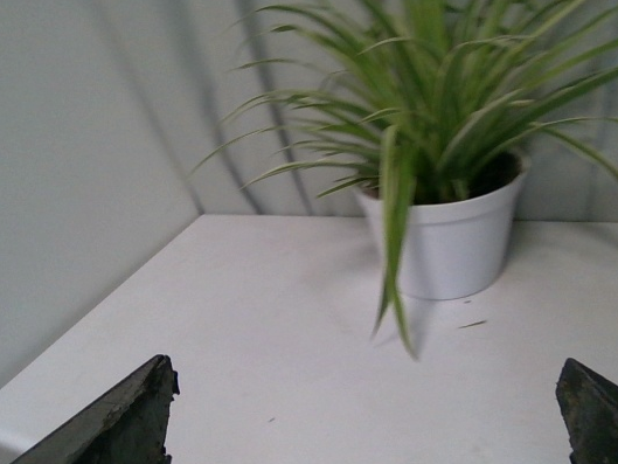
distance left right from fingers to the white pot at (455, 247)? Lining my fingers up with the white pot takes a sideways move of 13.3cm to the right.
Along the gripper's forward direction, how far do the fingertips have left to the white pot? Only counting the approach direction, the white pot is forward of the fingertip plane by 35.1cm.
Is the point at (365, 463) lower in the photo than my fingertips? Yes.
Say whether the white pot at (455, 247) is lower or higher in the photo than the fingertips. The white pot at (455, 247) is higher in the photo.
